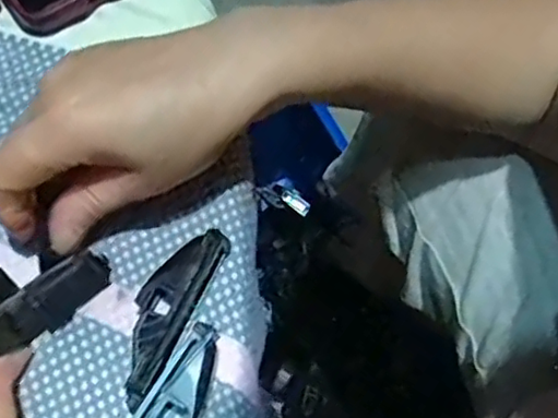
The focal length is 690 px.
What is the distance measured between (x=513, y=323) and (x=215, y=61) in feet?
0.943

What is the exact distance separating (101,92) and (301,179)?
36.81 inches

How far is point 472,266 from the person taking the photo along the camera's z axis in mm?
449

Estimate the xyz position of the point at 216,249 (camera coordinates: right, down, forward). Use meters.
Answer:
(-0.027, 0.018, 0.306)

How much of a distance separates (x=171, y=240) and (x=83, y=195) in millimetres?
48

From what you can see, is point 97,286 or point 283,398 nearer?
point 97,286

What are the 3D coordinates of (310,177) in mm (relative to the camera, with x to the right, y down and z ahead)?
(54, -54, 1187)

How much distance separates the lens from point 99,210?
0.967 feet

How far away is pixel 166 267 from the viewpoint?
30.1 cm

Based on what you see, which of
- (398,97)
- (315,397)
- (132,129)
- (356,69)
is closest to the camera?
(132,129)

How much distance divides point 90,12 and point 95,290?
149 mm

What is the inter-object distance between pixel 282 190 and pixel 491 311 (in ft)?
2.431

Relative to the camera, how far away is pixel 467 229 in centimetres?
43.7

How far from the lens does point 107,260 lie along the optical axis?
32.1 cm

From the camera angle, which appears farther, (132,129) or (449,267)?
(449,267)

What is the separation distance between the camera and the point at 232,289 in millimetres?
316

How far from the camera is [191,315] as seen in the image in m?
0.301

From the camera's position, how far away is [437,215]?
17.28 inches

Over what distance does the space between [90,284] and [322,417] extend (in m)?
0.688

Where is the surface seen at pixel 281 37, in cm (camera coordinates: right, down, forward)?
(0.1, -6.7, 27.4)

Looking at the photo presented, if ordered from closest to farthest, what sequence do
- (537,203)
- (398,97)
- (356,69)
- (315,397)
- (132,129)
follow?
(132,129) → (356,69) → (398,97) → (537,203) → (315,397)

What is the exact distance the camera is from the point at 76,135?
0.883ft
